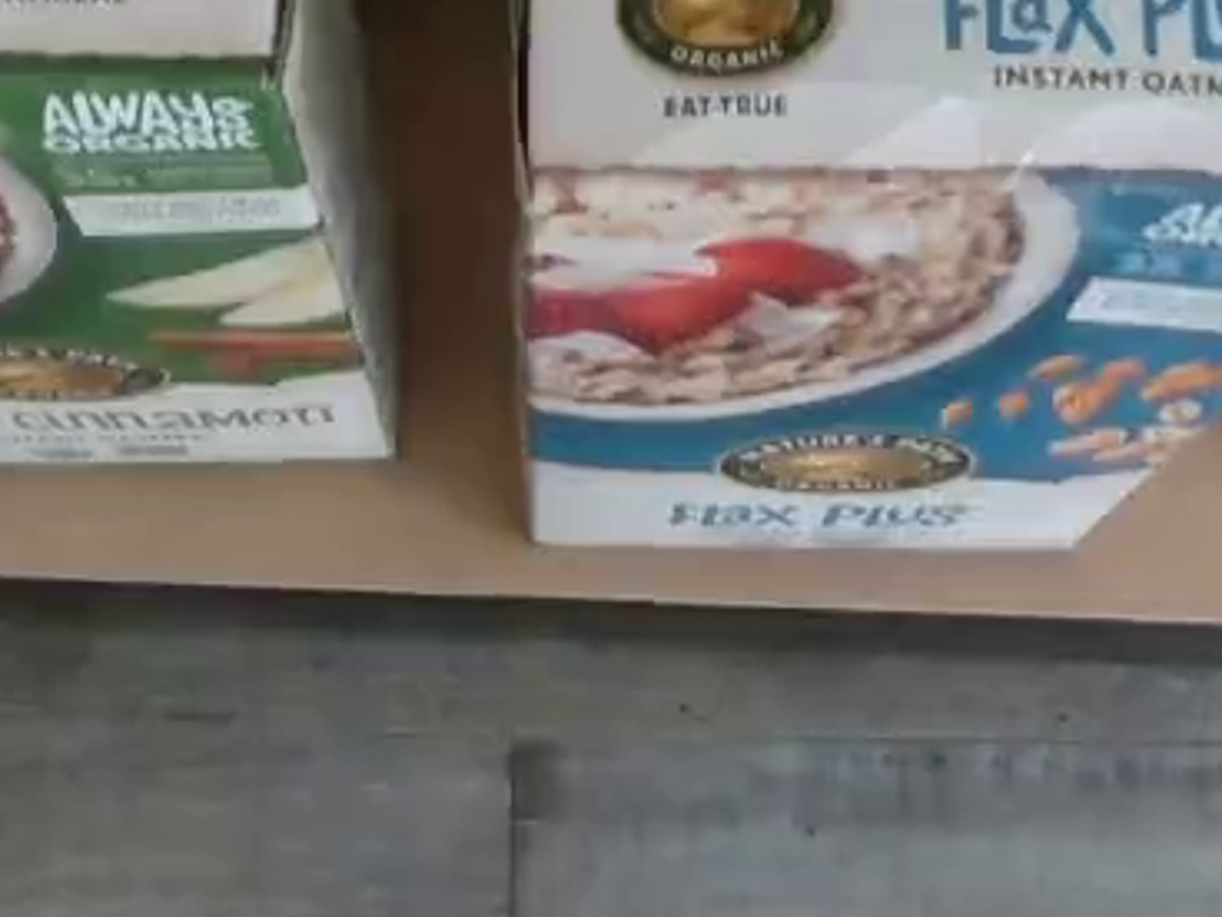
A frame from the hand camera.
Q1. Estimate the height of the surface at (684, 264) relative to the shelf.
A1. 17.7 cm

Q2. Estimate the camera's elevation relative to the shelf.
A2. 46.6 cm

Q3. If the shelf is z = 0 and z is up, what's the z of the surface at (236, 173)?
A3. 17.8 cm

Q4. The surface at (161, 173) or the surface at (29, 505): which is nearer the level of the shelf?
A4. the surface at (29, 505)

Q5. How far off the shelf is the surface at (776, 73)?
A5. 20.6 cm

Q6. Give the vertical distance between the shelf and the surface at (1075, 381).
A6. 13.0 cm

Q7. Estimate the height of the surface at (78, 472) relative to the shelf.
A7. 0.0 cm

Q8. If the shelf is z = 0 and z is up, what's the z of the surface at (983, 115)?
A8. 20.7 cm

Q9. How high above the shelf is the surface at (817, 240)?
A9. 18.5 cm

